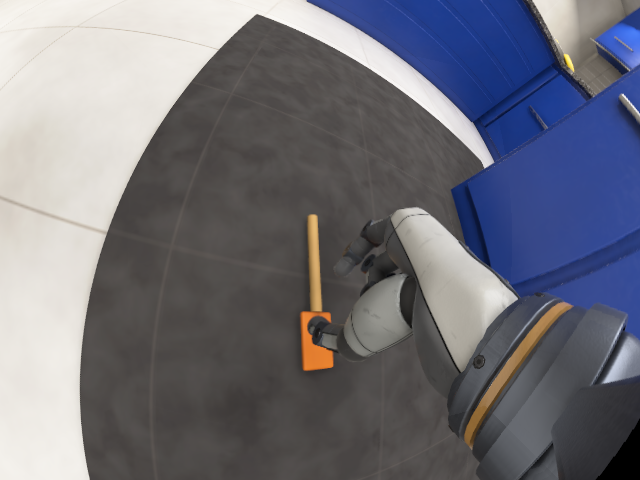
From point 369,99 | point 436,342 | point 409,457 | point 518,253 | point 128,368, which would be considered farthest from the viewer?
point 369,99

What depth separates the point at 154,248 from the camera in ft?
0.617

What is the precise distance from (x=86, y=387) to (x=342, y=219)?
342mm

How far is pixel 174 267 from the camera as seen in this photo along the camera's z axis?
0.193 m

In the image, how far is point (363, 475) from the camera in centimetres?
19.2

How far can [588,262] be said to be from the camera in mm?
239

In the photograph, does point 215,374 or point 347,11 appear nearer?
point 215,374

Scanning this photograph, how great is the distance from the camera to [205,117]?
0.877 ft

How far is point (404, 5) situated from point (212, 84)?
1.231 meters

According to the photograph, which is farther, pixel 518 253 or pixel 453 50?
pixel 453 50

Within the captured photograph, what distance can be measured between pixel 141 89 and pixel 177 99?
6.7 cm

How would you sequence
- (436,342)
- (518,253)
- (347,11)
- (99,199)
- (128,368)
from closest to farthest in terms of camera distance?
(436,342) → (128,368) → (99,199) → (518,253) → (347,11)

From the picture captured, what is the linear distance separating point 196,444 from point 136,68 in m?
0.491

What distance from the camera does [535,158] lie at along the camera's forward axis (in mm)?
353

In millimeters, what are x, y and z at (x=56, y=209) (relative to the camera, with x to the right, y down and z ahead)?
(-266, -31, 142)

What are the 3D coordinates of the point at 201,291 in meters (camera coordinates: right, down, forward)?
(-0.106, 0.046, 0.199)

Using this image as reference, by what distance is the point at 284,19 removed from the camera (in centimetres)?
55.8

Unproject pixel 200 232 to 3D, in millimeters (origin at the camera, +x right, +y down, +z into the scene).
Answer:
(-116, -7, 218)

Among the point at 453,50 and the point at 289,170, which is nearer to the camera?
the point at 289,170

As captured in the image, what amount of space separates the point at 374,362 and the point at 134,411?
25.8 centimetres

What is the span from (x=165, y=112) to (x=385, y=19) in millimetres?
1292

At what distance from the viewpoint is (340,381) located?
23.2 cm

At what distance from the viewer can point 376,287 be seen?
104 mm
